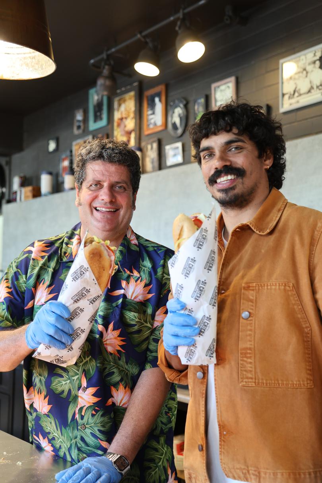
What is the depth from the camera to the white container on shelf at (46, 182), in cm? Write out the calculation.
Edges: (46, 171), (45, 195)
True size across the view ≈ 31.4 cm
Size in the image = √((46 − 45)² + (195 − 171)²) = 24 px
Focal length ≈ 450 px
Depth = focal length × true size ÷ size in the image = 450 × 31.4 ÷ 24 = 588.8 cm
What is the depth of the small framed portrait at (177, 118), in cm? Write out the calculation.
Edges: (177, 98), (177, 137)
True size across the view ≈ 37.8 cm
Size in the image = 137 − 98 = 39 px
Depth = focal length × true size ÷ size in the image = 450 × 37.8 ÷ 39 = 436.2 cm
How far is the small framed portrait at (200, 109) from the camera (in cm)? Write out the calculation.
Edges: (205, 95), (195, 121)
True size across the view ≈ 25.5 cm
Size in the image = √((205 − 195)² + (121 − 95)²) = 28 px
Depth = focal length × true size ÷ size in the image = 450 × 25.5 ÷ 28 = 409.8 cm
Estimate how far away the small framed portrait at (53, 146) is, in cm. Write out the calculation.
Edges: (52, 138), (52, 152)
True size across the view ≈ 19.9 cm
Size in the image = 152 − 138 = 14 px
Depth = focal length × true size ÷ size in the image = 450 × 19.9 ÷ 14 = 639.6 cm
